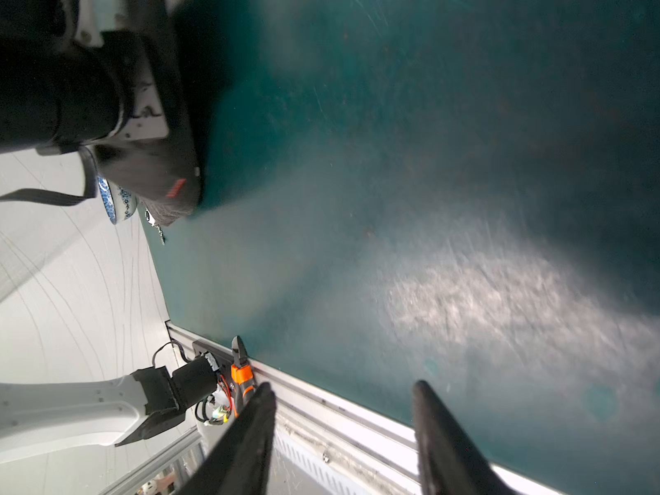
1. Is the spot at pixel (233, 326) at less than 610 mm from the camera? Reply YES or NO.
YES
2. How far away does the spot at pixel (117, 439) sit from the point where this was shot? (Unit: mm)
378
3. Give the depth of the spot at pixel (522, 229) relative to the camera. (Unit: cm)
13.2
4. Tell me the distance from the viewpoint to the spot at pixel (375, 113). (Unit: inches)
6.7
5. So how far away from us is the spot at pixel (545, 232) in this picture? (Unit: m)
0.126
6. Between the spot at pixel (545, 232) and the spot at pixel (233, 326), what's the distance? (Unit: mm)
395
